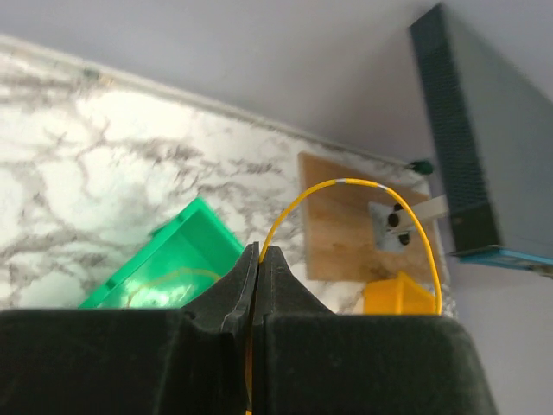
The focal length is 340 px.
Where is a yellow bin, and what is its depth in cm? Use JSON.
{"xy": [398, 296], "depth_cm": 55.1}
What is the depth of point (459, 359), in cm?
3.0
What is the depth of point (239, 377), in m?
0.064
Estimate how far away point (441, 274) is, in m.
0.816
